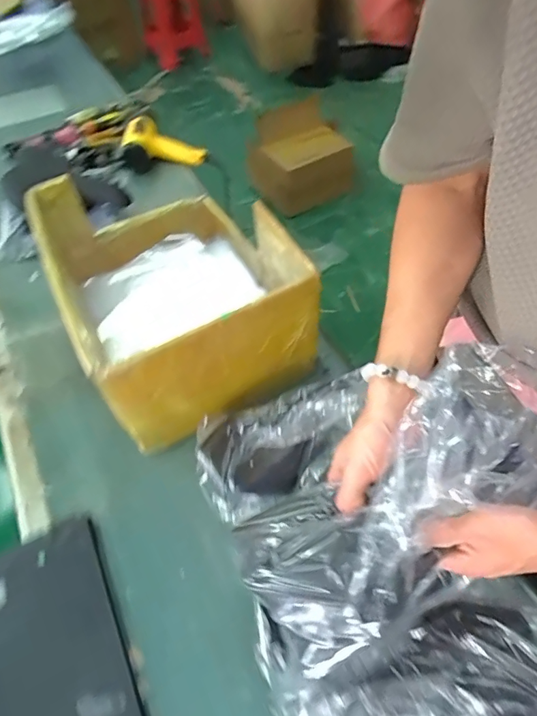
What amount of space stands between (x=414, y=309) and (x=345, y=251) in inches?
66.23

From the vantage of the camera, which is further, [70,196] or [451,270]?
[70,196]

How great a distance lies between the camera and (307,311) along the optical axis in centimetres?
58.4

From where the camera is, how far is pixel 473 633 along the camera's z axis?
452mm

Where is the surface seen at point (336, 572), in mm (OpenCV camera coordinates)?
(49, 153, 319)

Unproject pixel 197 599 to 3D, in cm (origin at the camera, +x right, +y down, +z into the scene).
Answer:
(-8.7, 29.5, 54.5)

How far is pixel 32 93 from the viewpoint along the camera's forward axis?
1.403 metres

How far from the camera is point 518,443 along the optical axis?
0.397m

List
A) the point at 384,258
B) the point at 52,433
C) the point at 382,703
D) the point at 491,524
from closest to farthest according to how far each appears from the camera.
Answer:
1. the point at 491,524
2. the point at 382,703
3. the point at 52,433
4. the point at 384,258

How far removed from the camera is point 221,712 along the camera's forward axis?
0.494 meters

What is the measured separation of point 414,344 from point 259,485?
254 mm

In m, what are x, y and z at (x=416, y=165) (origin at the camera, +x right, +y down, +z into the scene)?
(0.121, -0.158, 0.366)

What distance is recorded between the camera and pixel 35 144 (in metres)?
1.090

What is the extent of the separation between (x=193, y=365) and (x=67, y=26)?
210.9 centimetres

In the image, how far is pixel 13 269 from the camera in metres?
0.894

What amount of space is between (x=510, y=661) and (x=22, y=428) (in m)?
0.691

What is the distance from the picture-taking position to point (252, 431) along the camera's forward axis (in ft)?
1.927

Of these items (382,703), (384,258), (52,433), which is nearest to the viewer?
(382,703)

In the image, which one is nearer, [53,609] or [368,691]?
[368,691]

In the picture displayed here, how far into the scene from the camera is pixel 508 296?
1.091ft

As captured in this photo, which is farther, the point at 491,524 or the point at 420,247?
the point at 420,247

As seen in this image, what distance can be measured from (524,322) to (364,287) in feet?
5.122

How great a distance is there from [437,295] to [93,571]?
521mm
